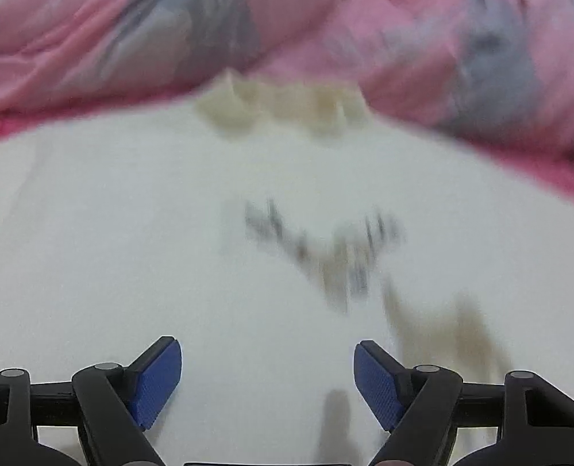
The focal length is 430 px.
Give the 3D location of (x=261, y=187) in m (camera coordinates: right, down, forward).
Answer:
(-0.017, -0.030, 0.282)

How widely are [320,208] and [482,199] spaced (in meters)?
0.15

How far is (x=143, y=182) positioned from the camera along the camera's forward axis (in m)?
0.26

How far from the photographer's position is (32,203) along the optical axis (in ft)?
0.71

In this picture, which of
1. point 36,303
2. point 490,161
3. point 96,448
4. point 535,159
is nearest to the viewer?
point 96,448

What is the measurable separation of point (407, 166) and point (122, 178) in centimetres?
22.5

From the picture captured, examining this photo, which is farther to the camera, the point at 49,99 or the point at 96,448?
the point at 49,99

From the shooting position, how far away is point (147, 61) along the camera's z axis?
1.068ft

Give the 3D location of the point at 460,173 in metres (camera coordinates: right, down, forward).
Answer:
(0.155, -0.053, 0.360)

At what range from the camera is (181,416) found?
0.15 metres

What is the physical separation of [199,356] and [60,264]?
85 millimetres

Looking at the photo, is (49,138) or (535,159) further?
(535,159)

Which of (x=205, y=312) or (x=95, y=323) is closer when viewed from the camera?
(x=95, y=323)

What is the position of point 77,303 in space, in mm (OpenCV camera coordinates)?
(-94, 31, 176)

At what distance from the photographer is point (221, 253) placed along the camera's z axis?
8.92 inches

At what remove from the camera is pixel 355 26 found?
399mm

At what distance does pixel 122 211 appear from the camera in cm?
23.1

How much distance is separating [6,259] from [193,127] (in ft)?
0.58

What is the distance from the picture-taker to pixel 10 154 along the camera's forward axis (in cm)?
24.3

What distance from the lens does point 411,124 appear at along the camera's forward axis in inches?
16.56

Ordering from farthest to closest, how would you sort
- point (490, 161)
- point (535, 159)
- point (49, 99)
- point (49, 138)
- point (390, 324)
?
point (535, 159), point (490, 161), point (49, 99), point (49, 138), point (390, 324)

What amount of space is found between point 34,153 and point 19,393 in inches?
8.90

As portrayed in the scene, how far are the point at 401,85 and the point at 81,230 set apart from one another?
0.32 metres
